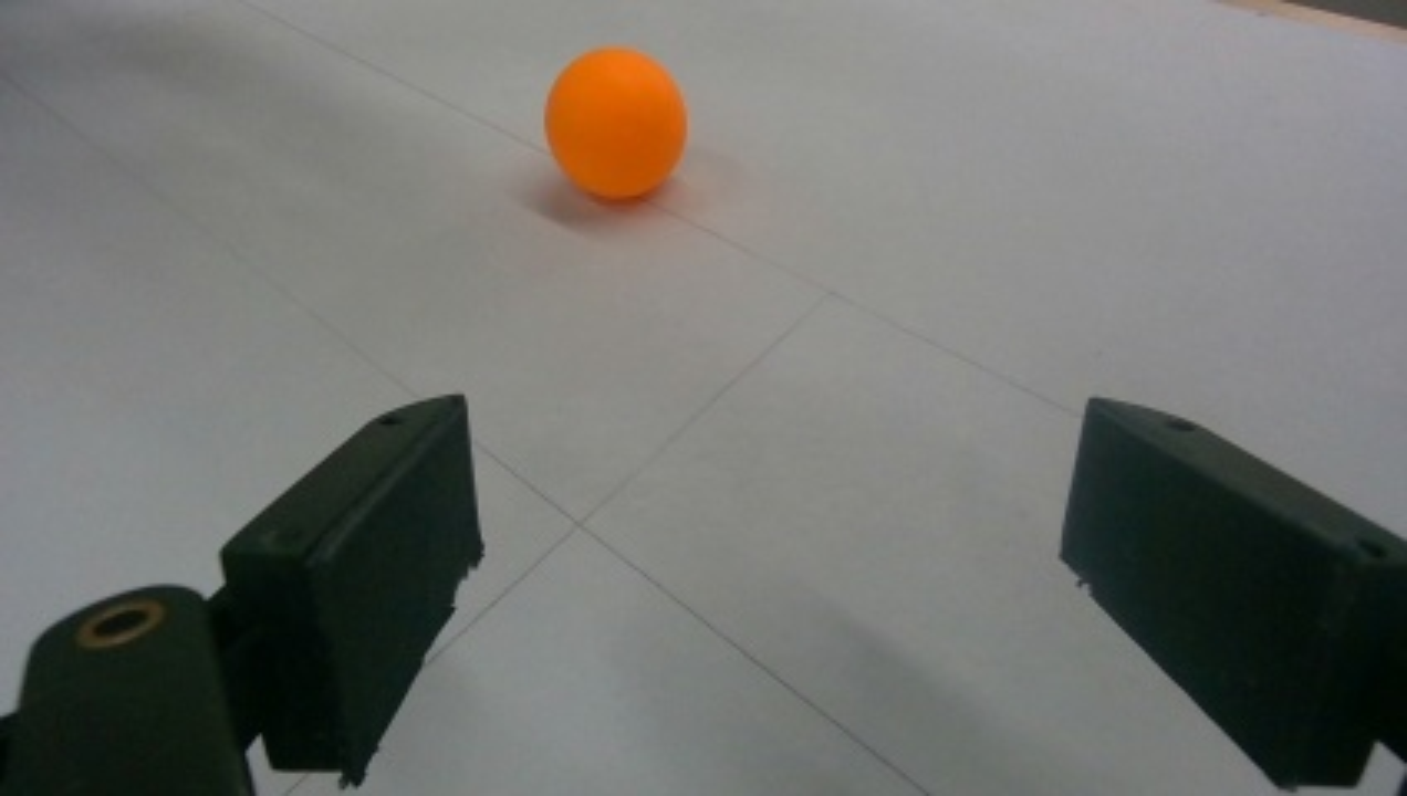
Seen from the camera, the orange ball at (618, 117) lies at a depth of 18.9 centimetres.
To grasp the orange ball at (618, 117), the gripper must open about 3.8 centimetres.
